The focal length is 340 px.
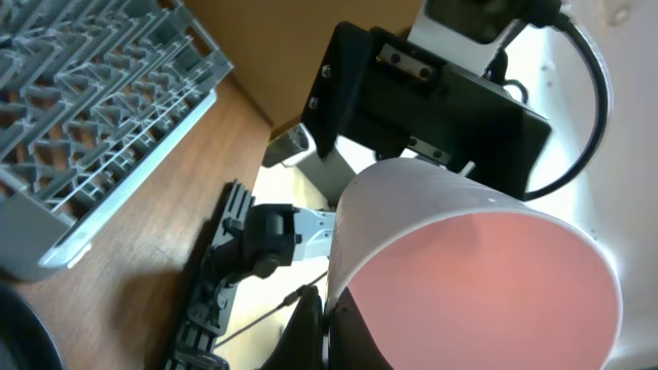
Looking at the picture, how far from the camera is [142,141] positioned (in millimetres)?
506

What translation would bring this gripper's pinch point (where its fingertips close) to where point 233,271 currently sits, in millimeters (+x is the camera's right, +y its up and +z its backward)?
(-138, -91, -388)

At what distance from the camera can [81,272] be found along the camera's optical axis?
1.217ft

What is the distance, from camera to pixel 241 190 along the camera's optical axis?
2.182ft

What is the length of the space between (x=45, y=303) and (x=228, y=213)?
298mm

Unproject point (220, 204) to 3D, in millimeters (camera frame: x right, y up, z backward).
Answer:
(-204, -34, -624)

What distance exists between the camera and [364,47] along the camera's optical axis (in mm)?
182

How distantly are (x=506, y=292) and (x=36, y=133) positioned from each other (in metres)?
0.480

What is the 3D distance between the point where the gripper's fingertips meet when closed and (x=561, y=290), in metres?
0.086

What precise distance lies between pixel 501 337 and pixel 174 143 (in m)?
0.541

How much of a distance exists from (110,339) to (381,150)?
36.6cm

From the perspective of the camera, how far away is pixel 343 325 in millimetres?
69

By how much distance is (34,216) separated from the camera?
277mm

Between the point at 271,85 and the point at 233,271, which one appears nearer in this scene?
the point at 233,271

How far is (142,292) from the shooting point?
1.378ft

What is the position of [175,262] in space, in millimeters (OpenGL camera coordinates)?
(-224, -112, -482)

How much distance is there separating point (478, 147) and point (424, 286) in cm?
11.0

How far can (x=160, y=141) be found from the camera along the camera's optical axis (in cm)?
53.2

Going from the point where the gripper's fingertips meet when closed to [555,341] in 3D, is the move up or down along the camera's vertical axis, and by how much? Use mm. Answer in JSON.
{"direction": "down", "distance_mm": 23}

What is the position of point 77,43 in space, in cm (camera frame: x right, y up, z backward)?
(-35.8, 20.2, -46.9)

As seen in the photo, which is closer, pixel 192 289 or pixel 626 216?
pixel 192 289

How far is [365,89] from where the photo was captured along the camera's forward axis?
8.40 inches

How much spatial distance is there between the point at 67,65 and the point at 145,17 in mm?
200

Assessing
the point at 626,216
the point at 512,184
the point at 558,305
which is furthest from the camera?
the point at 626,216

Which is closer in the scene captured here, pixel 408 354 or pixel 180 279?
pixel 408 354

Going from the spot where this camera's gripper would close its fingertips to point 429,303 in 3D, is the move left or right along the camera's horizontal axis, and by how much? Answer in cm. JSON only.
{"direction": "right", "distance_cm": 4.4}

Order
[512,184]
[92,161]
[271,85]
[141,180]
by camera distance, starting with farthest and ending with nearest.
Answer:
[271,85] > [141,180] > [92,161] > [512,184]
